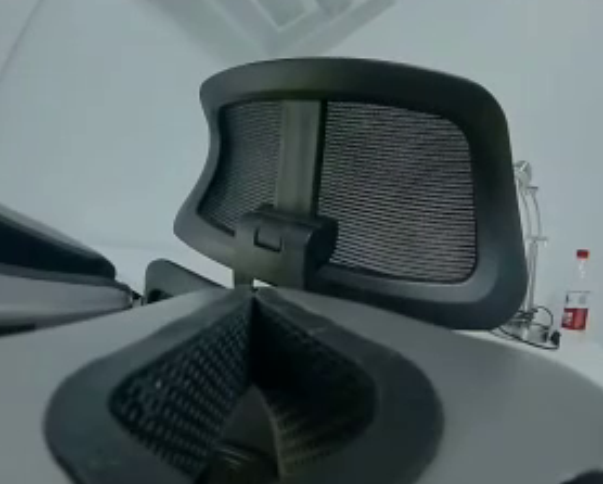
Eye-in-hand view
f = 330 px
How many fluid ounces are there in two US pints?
Two US pints contain 32 US fluid ounces.
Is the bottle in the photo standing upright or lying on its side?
Standing upright
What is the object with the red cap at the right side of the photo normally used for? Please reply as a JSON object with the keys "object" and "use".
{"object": "bottle", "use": "holding a drink"}
is the point at <139, 163> behind the point at <335, 155> depth-wise
Yes or no?
Yes.
I'm trying to tell which is farther from the camera, the point at <313, 248> or the point at <532, 315>.
The point at <532, 315>.
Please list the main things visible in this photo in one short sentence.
The photo shows a mesh chair back, a bottle, some cables, a metallic stand and the dark jaws of a gripper.
How far off is the point at <539, 300> from whoever took this picture?
0.789 m.
What's the range from the camera to the backrest at <358, 192>?
0.245 m.
